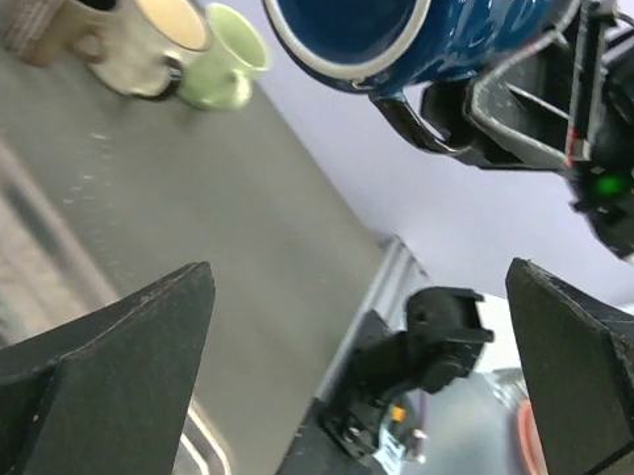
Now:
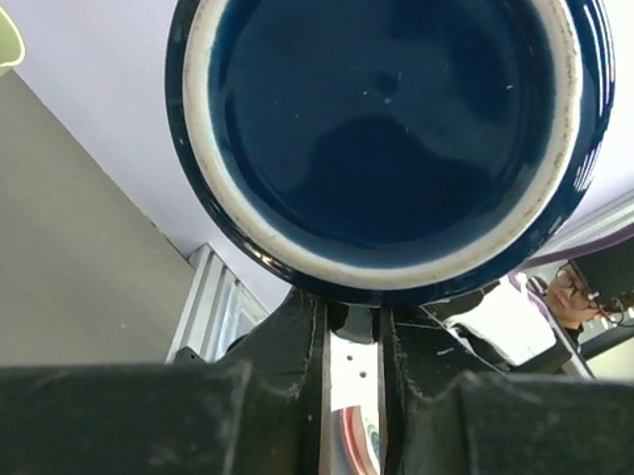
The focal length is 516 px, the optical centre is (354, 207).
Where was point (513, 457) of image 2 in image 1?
on the gripper
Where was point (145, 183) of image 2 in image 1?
[348, 178]
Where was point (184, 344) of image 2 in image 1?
[371, 308]
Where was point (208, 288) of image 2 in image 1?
[395, 271]
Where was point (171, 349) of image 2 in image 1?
[360, 309]
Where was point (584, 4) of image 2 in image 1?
moved
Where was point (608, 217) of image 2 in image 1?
out of view
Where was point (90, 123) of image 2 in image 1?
[309, 126]
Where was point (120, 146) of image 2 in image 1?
[331, 146]
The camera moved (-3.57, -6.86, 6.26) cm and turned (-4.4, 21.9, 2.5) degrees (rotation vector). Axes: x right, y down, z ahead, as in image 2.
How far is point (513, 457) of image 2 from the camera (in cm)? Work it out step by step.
In image 1: it moves with the camera, so can't triangulate
Estimated depth ≈ 3.1 cm
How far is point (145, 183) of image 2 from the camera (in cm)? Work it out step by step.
In image 1: (348, 178)
Lens distortion: small
Corrected for the turn = (348, 178) rotated by (4.4, -21.9, -2.5) degrees = (136, 138)
Parallax in y = 138 - 183 = -45 px
Pixels from centre = 138 - 207 = -69 px
Depth = (focal length * move down - pixels from centre * move ahead) / parallax = (516 * (-6.86) - (-69) * 6.26) / (-45) = (-3539.76 - (-431.94)) / (-45) = -3107.82 / (-45) = 69.1 cm
